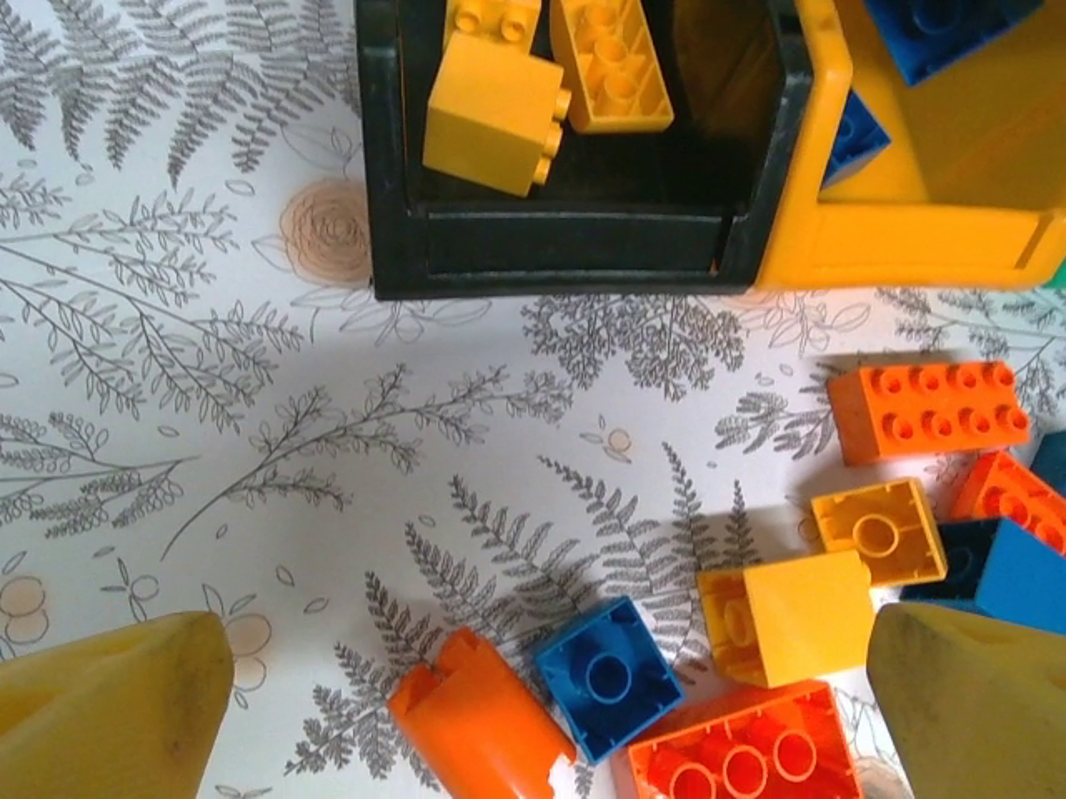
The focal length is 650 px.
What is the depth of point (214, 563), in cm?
18.2
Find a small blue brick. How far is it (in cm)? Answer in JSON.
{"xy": [860, 140], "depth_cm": 23.3}
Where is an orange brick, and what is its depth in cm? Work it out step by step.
Pixel: (893, 411)
Opposite edges: (836, 419), (1015, 396)
Size in pixels = sqrt((1015 - 836)^2 + (419 - 396)^2) = 180 px
Real size: about 6.6 cm
Depth = focal length * real size / size in pixels = 650 * 6.6 / 180 = 23.8 cm
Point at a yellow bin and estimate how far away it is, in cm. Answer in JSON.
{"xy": [968, 175], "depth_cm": 25.4}
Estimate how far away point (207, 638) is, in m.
0.089
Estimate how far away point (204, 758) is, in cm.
8.8
